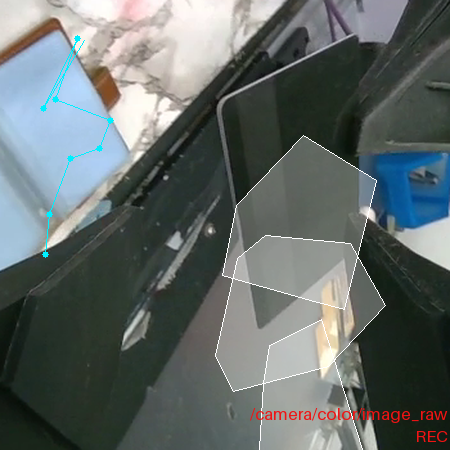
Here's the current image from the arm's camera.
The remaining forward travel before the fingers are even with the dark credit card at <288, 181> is 0.8 cm.
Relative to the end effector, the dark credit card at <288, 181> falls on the right.
